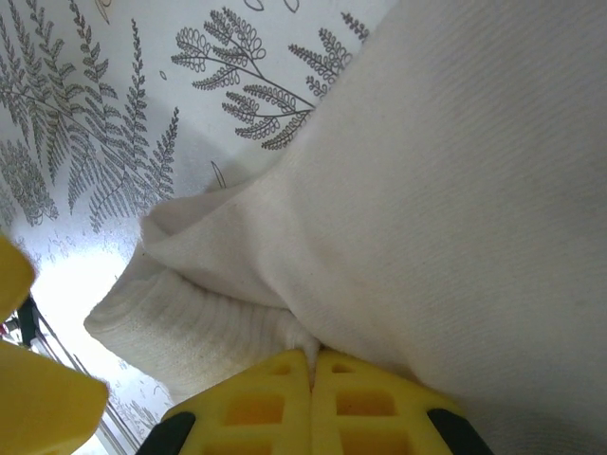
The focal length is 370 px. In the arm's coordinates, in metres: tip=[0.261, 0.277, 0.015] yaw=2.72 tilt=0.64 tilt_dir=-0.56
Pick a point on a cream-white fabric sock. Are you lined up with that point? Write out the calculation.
Cream-white fabric sock: at (427, 227)
Spot straight below the gripper: (326, 353)
Offset right in the image ≈ 0.025 m
Offset up in the image ≈ 0.042 m
Image right, in the arm's axes = (cos(yaw), sin(yaw)) = (cos(2.72), sin(2.72)) = (-0.912, 0.409)
Image up, in the arm's axes = (-sin(yaw), cos(yaw)) = (-0.409, -0.912)
Move = offset right × image right + offset up × image up = 0.025 × (-0.912, 0.409) + 0.042 × (-0.409, -0.912) = (-0.040, -0.028) m
Goal = tip + move = (0.261, 0.277) + (-0.040, -0.028) = (0.221, 0.249) m
Distance to move = √((-0.040)² + (-0.028)²) = 0.049 m
Lined up (within 0.02 m)? 0.049 ≥ 0.02, so no
